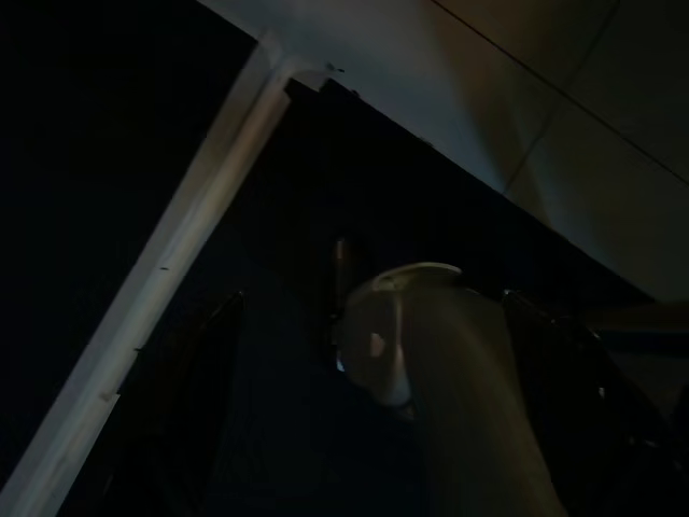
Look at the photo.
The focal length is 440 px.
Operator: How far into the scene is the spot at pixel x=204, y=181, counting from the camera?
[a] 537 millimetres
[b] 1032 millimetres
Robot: [a] 537 millimetres
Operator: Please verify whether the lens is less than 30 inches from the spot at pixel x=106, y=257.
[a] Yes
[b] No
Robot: [a] Yes
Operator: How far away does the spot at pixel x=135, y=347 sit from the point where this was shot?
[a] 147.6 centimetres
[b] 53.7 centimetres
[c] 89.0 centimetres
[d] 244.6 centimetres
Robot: [b] 53.7 centimetres
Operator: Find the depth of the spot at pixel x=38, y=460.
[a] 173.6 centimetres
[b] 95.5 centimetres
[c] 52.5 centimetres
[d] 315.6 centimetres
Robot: [c] 52.5 centimetres
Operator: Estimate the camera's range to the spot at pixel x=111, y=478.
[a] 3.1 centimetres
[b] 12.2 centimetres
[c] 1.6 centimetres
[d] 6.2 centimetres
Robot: [d] 6.2 centimetres
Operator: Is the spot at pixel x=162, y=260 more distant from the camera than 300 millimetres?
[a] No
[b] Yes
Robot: [b] Yes
